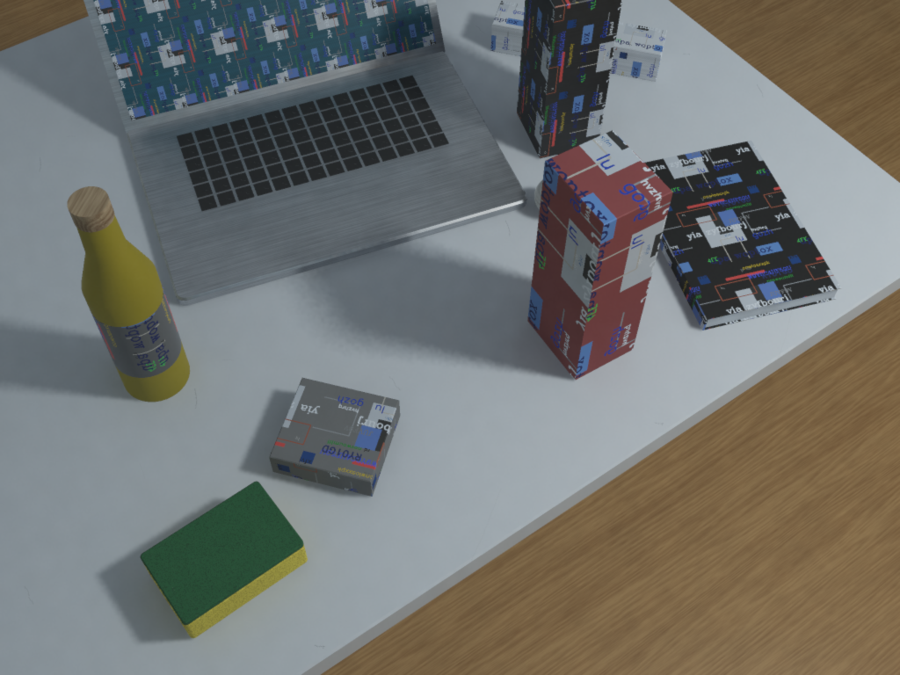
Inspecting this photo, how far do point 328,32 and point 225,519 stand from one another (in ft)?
1.859

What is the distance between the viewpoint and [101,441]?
37.06 inches

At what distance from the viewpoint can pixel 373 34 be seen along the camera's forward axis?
118.4 cm

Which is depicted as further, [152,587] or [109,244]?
[152,587]

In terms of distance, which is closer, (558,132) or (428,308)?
(428,308)

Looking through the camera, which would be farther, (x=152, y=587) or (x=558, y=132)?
(x=558, y=132)

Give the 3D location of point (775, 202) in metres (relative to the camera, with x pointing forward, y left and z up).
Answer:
(1.080, -0.324, 0.134)

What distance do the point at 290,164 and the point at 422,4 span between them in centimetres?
24.2

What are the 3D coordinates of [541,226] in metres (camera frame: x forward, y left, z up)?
(0.899, -0.076, 0.092)

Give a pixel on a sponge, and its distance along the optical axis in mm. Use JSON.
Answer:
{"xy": [224, 558], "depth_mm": 842}

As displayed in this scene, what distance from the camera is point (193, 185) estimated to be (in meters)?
1.098

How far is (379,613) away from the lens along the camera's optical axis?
2.804ft

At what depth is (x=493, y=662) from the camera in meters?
1.443

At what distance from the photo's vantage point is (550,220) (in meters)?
0.879

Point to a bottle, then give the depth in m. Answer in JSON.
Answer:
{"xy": [127, 302], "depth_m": 0.850}

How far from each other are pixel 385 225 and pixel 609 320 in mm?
263

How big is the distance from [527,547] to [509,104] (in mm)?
657

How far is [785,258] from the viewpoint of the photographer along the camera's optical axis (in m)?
1.039

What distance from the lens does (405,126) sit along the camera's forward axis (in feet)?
3.759
